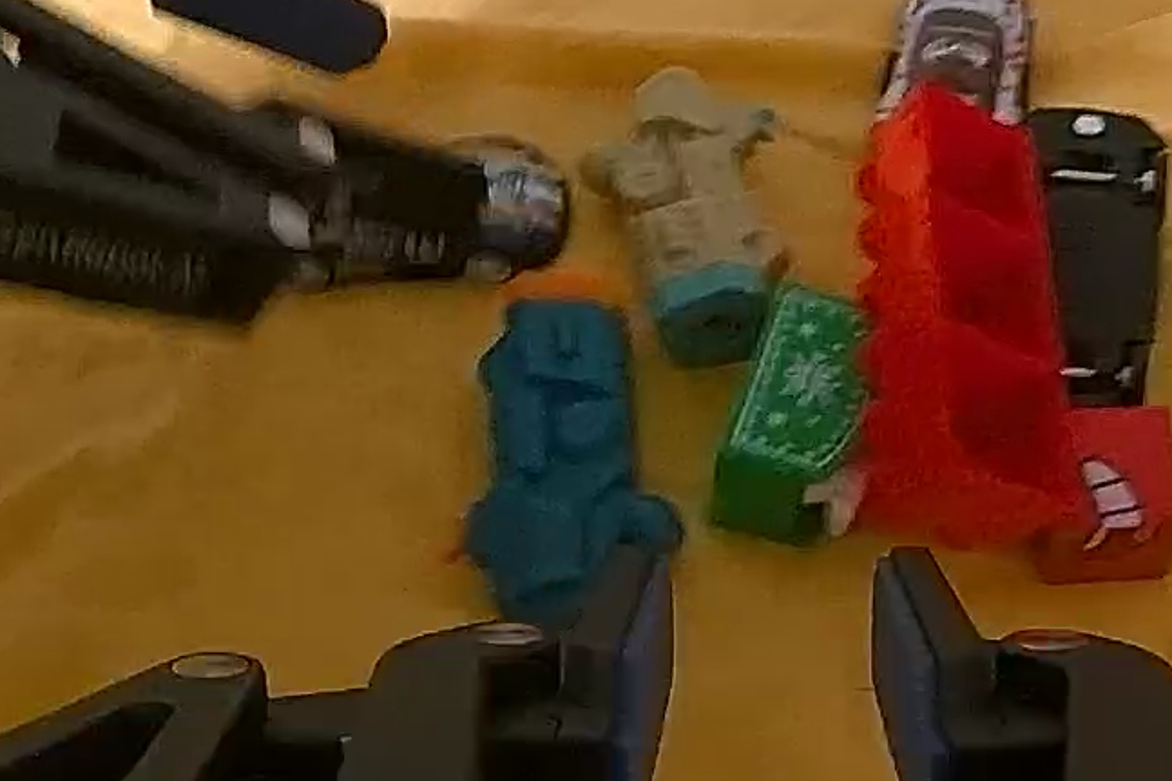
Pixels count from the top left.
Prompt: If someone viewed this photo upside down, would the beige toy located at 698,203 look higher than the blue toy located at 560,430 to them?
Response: no

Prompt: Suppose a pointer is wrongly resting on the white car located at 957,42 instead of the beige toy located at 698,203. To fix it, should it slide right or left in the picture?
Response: left

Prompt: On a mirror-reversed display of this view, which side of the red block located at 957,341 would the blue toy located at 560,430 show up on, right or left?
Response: right

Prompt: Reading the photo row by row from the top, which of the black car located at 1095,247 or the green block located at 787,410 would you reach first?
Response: the black car

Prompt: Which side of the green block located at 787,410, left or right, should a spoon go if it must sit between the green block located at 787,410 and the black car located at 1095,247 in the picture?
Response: right

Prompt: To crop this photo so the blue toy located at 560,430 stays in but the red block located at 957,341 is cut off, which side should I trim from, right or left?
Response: right

